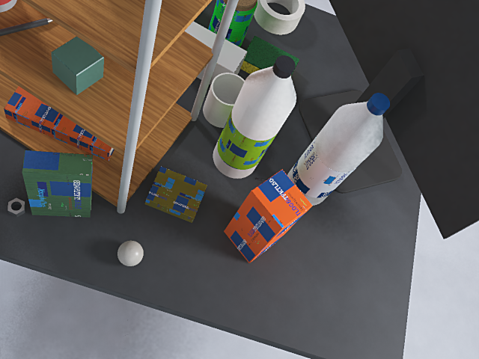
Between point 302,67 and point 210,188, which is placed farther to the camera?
point 302,67

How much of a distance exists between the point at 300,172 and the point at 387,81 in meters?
0.22

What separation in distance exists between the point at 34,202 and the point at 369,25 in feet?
2.17

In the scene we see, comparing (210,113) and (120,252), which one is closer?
(120,252)

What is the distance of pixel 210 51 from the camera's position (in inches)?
35.69

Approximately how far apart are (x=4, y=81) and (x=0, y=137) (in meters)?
0.11

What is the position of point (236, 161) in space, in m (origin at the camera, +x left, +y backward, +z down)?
(0.006, -1.005, -0.033)

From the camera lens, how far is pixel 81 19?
625mm

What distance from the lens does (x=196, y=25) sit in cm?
110.0

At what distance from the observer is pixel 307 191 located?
3.386ft

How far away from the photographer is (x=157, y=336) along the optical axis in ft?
4.91

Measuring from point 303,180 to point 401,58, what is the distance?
0.887 ft

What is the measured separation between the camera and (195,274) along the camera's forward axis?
0.97 meters

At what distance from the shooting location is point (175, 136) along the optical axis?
3.476 ft

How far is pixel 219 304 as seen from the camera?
95.9cm

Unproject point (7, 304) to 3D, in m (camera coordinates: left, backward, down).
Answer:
(0.600, -1.439, 0.322)
